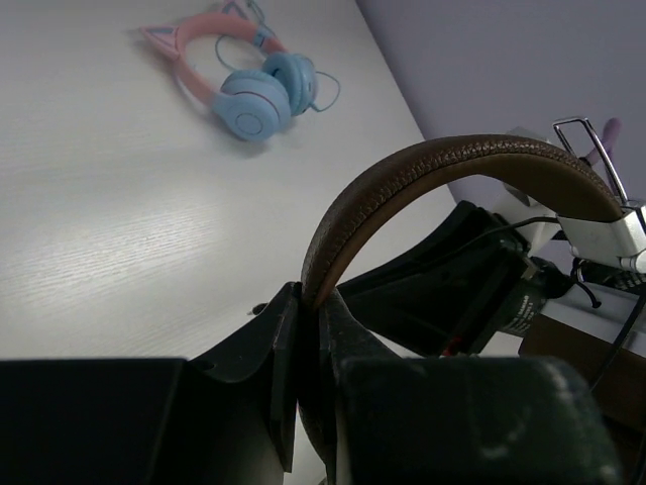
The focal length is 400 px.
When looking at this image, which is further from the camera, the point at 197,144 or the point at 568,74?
the point at 568,74

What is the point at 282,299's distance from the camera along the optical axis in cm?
12.3

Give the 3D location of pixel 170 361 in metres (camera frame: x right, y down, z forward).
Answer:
(-0.014, 0.010, 0.036)

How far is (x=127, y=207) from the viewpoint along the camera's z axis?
39.8cm

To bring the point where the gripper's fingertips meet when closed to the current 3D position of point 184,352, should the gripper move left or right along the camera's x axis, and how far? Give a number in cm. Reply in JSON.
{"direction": "left", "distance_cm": 13.3}

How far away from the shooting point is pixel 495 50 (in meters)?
0.68

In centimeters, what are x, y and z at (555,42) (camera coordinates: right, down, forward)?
(36.6, -32.7, 62.3)

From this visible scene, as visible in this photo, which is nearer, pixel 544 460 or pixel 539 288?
pixel 544 460

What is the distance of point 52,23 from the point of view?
0.41 m

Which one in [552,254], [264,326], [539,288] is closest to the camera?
[264,326]

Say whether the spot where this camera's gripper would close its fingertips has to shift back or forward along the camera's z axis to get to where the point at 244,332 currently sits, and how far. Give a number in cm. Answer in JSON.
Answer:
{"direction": "back", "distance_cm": 5.4}

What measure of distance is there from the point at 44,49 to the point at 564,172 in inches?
19.26

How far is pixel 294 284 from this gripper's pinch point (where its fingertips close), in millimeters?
10

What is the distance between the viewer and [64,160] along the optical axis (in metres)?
0.38

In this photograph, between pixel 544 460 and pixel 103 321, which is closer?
pixel 544 460

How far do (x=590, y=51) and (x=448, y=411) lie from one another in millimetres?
756

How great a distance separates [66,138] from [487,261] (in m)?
0.40

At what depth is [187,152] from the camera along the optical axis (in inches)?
18.19

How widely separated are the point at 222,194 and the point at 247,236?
0.194 feet

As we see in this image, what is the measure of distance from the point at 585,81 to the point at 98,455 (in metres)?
0.77

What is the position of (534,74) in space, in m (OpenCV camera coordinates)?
(0.349, -0.291, 0.655)

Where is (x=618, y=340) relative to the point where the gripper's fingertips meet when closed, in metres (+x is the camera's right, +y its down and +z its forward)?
(0.118, 0.019, 0.001)

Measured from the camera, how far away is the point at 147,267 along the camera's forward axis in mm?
391

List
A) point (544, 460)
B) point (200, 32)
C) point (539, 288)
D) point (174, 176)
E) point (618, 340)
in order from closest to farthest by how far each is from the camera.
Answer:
point (544, 460) < point (618, 340) < point (539, 288) < point (174, 176) < point (200, 32)

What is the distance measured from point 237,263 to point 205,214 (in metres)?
0.07

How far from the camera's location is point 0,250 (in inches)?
12.73

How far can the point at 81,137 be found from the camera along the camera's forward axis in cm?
39.3
